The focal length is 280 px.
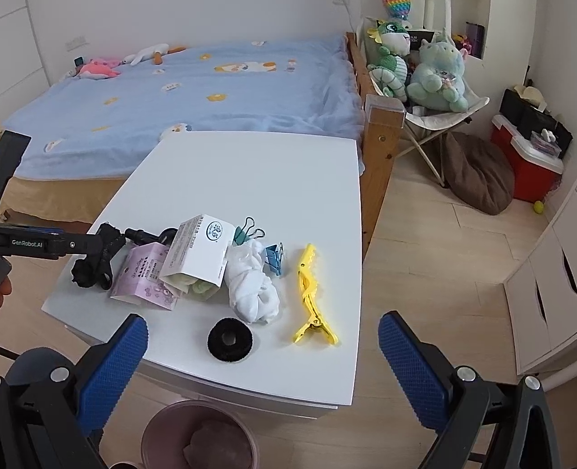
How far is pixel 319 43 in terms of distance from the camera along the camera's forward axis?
3.783ft

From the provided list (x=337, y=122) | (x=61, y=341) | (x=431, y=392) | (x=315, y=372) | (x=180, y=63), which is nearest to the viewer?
(x=431, y=392)

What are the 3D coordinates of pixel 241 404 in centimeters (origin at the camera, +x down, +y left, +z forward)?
(25.5, 6.5, 35.6)

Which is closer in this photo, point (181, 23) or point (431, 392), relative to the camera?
point (431, 392)

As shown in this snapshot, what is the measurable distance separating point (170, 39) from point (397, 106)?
1.591 meters

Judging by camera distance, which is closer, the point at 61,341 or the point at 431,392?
the point at 431,392

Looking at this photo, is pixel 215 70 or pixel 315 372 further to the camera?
pixel 215 70

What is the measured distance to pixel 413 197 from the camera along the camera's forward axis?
1076 millimetres

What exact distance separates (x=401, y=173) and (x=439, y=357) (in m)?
1.249

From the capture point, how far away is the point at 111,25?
116.2cm

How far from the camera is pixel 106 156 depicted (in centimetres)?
57.8

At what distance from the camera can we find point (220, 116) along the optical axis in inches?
24.03

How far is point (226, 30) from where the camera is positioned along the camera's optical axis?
1.231 m

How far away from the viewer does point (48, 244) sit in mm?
159

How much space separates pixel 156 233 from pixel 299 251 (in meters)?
0.169

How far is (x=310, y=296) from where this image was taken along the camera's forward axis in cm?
23.8

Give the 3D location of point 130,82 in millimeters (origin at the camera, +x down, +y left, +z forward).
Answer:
(-768, 760, 1062)

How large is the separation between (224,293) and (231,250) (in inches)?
1.75

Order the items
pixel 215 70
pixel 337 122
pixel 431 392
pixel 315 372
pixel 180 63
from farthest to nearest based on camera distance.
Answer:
pixel 180 63, pixel 215 70, pixel 337 122, pixel 315 372, pixel 431 392

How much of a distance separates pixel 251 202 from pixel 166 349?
198 millimetres

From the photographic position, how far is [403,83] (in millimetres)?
954

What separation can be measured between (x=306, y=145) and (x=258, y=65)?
0.878m

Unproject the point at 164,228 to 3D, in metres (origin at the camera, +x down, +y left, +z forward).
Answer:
(-0.007, 0.147, 0.307)
